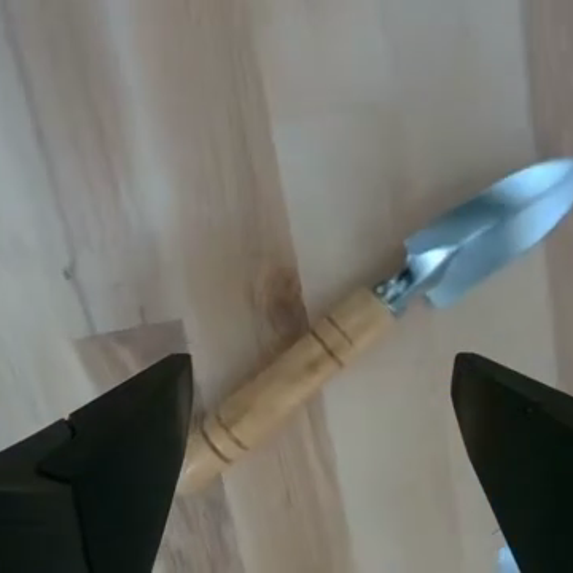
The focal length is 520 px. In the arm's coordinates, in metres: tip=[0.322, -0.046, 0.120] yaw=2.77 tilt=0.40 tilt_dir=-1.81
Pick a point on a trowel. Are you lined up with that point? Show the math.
Trowel: at (349, 328)
Spot straight below the gripper: (319, 354)
Offset right in the image ~ 0.011 m
Offset up in the image ~ 0.008 m
Image right, in the arm's axes = (cos(yaw), sin(yaw)) = (cos(2.77), sin(2.77)) = (-0.932, 0.363)
Image up, in the arm's axes = (-sin(yaw), cos(yaw)) = (-0.363, -0.932)
Move = offset right * image right + offset up * image up = 0.011 * (-0.932, 0.363) + 0.008 * (-0.363, -0.932) = (-0.013, -0.003) m
Target = tip + move = (0.322, -0.046) + (-0.013, -0.003) = (0.309, -0.049) m
Distance to move = sqrt((-0.013)**2 + (-0.003)**2) = 0.013 m
Lined up (within 0.02 m)? 0.013 < 0.02, so yes
